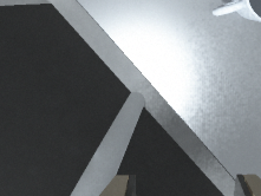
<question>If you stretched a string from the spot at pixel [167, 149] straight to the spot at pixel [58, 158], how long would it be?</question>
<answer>69.1 centimeters or so.</answer>
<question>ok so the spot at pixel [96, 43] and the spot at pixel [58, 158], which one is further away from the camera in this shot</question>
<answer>The spot at pixel [96, 43] sits farther back.</answer>
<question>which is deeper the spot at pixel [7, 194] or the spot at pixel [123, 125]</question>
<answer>The spot at pixel [123, 125] is further away.</answer>
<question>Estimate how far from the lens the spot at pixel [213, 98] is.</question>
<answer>Depth: 46.1 centimeters.</answer>
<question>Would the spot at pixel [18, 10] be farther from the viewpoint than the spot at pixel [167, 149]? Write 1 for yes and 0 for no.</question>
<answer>0</answer>
